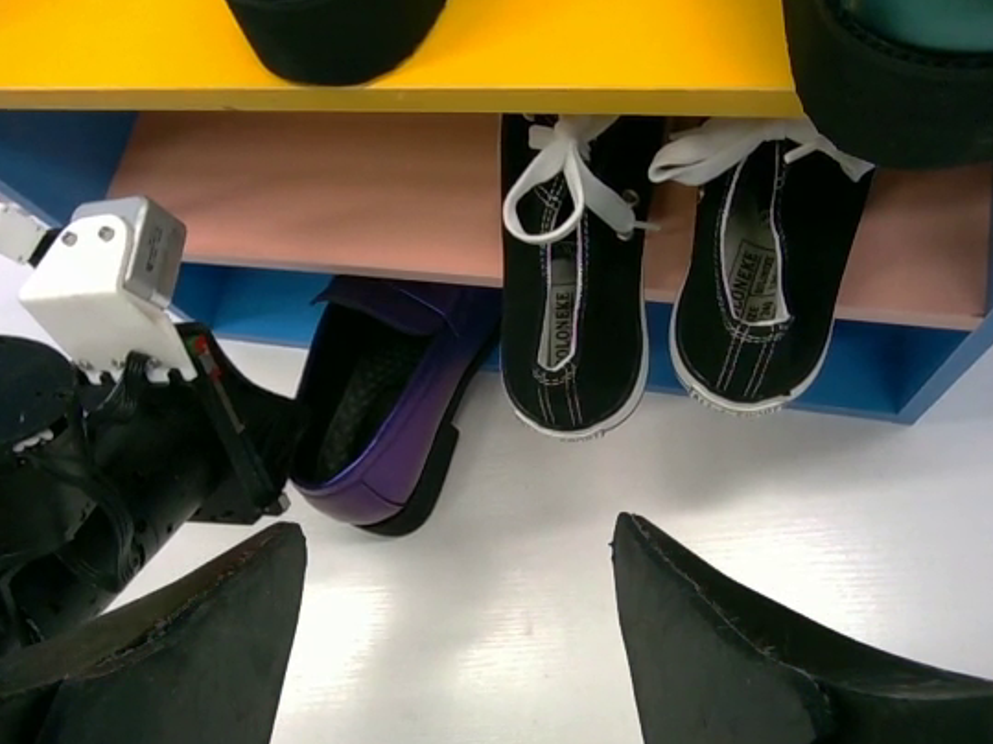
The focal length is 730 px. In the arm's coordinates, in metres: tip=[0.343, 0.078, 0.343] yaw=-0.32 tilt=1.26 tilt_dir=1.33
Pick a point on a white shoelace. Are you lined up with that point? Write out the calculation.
White shoelace: pixel (562, 142)
Where the gripper would land if lowered straight down: (610, 660)
Gap right in the picture ≈ 0.020 m (as if seen from straight overhead; perspective puts the point's pixel left of the landing spot)
Gap up in the picture ≈ 0.167 m
Picture right, in the arm's axes = (cos(yaw), sin(yaw)) = (cos(-0.32), sin(-0.32)) = (0.949, -0.315)
Picture up, in the arm's axes = (-sin(yaw), cos(yaw)) = (0.315, 0.949)
Move = gap right · picture right + gap up · picture up = 0.020 · (0.949, -0.315) + 0.167 · (0.315, 0.949) = (0.072, 0.152) m
Target = tip + move = (0.343, 0.078) + (0.072, 0.152) = (0.415, 0.230) m
Length of the move = √(0.072² + 0.152²) = 0.168 m
Lined up (within 0.02 m)? 0.168 ≥ 0.02, so no
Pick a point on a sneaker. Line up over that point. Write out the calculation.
Sneaker: pixel (575, 315)
Where the gripper would land if lowered straight down: (610, 660)
Gap right in the picture ≈ 0.015 m (as if seen from straight overhead; perspective puts the point's pixel left of the landing spot)
Gap up in the picture ≈ 0.114 m
Picture right, in the arm's axes = (cos(yaw), sin(yaw)) = (cos(-0.32), sin(-0.32)) = (0.949, -0.315)
Picture up, in the arm's axes = (-sin(yaw), cos(yaw)) = (0.315, 0.949)
Move = gap right · picture right + gap up · picture up = 0.015 · (0.949, -0.315) + 0.114 · (0.315, 0.949) = (0.050, 0.103) m
Target = tip + move = (0.343, 0.078) + (0.050, 0.103) = (0.393, 0.181) m
Length of the move = √(0.050² + 0.103²) = 0.114 m
Lined up to begin with (within 0.02 m)? 0.114 ≥ 0.02, so no
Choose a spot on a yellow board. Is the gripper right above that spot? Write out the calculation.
Yellow board: pixel (575, 54)
Where the gripper would land if lowered straight down: (610, 660)
Gap right in the picture ≈ 0.029 m (as if seen from straight overhead; perspective puts the point's pixel left of the landing spot)
Gap up in the picture ≈ 0.162 m
Picture right, in the arm's axes = (cos(yaw), sin(yaw)) = (cos(-0.32), sin(-0.32)) = (0.949, -0.315)
Picture up, in the arm's axes = (-sin(yaw), cos(yaw)) = (0.315, 0.949)
Move = gap right · picture right + gap up · picture up = 0.029 · (0.949, -0.315) + 0.162 · (0.315, 0.949) = (0.079, 0.145) m
Target = tip + move = (0.343, 0.078) + (0.079, 0.145) = (0.422, 0.223) m
Length of the move = √(0.079² + 0.145²) = 0.165 m
Lined up (within 0.02 m)? 0.165 ≥ 0.02, so no
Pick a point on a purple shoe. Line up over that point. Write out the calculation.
Purple shoe: pixel (398, 348)
Where the gripper would land if lowered straight down: (610, 660)
Gap right in the picture ≈ -0.116 m
Gap up in the picture ≈ 0.194 m
Picture right, in the arm's axes = (cos(yaw), sin(yaw)) = (cos(-0.32), sin(-0.32)) = (0.949, -0.315)
Picture up, in the arm's axes = (-sin(yaw), cos(yaw)) = (0.315, 0.949)
Move = gap right · picture right + gap up · picture up = -0.116 · (0.949, -0.315) + 0.194 · (0.315, 0.949) = (-0.049, 0.221) m
Target = tip + move = (0.343, 0.078) + (-0.049, 0.221) = (0.294, 0.299) m
Length of the move = √((-0.049)² + 0.221²) = 0.226 m
Lined up to begin with (within 0.02 m)? 0.226 ≥ 0.02, so no
